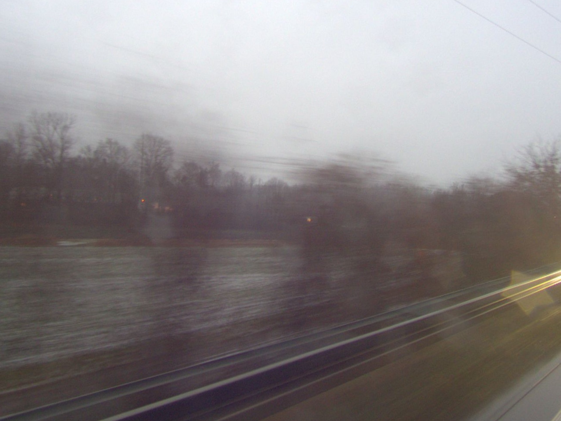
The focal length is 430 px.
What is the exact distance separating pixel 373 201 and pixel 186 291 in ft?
61.9

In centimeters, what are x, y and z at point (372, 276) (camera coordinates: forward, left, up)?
(859, -177, -124)

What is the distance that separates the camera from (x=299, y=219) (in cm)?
853

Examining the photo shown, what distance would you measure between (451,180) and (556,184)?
1179cm

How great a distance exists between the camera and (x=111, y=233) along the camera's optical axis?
482 centimetres

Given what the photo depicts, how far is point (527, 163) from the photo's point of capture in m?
25.7

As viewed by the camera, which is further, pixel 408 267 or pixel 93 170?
pixel 408 267

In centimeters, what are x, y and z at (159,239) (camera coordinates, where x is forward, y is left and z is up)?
(539, 156, -36)

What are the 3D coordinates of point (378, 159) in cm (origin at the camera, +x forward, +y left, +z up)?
(890, -193, 99)

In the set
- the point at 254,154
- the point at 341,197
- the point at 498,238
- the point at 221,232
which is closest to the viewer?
the point at 221,232

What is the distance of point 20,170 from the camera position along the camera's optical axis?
3835mm

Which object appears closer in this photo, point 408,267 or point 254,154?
point 254,154

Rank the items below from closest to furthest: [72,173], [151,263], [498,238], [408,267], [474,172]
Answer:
1. [72,173]
2. [151,263]
3. [408,267]
4. [498,238]
5. [474,172]

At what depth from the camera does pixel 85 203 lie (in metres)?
4.46

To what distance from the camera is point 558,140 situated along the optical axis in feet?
81.9

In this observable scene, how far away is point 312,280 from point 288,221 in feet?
4.29

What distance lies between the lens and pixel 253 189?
288 inches

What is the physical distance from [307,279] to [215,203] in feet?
7.88

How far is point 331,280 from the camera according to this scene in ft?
24.9

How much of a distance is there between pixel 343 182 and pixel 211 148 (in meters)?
2.96

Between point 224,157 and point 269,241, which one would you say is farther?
point 269,241

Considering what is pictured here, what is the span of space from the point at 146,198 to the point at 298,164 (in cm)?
445

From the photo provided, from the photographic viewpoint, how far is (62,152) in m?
4.49
